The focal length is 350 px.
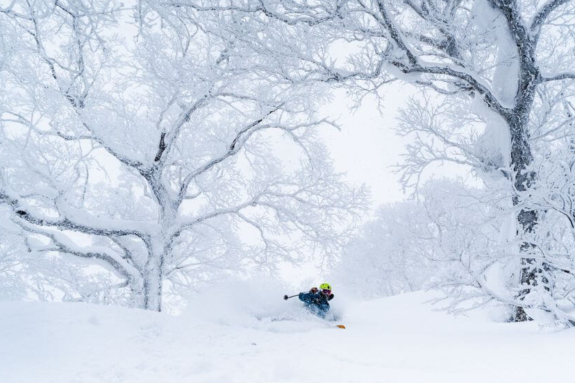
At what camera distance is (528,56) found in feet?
17.0

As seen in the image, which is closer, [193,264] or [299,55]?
[299,55]

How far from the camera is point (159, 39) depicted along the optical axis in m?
8.50

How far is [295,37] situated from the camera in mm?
5714

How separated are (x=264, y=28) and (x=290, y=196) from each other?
16.4 feet

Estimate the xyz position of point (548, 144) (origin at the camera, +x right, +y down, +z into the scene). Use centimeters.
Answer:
(492, -89, 645)

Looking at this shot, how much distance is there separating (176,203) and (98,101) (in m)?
3.30

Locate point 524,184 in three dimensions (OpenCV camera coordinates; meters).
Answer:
(3.05, -0.10, 4.46)

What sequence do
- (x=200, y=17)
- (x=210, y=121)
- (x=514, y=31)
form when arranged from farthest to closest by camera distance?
(x=210, y=121) → (x=200, y=17) → (x=514, y=31)

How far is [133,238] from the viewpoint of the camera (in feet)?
33.2

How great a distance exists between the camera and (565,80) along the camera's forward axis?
19.6 feet

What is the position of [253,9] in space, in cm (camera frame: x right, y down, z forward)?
(-51, -270, 507)

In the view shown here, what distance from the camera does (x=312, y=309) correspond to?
7716 mm

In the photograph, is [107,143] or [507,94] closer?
[507,94]

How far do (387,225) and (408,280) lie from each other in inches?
142

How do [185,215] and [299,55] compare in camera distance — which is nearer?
[299,55]

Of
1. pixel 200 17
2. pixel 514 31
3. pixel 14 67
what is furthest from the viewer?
pixel 14 67

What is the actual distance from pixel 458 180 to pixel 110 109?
15630 mm

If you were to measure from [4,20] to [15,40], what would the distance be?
22.8 inches

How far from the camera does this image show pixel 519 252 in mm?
4458

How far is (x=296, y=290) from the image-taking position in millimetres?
10380

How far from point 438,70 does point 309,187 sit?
16.2 ft

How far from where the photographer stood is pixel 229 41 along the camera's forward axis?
5270mm
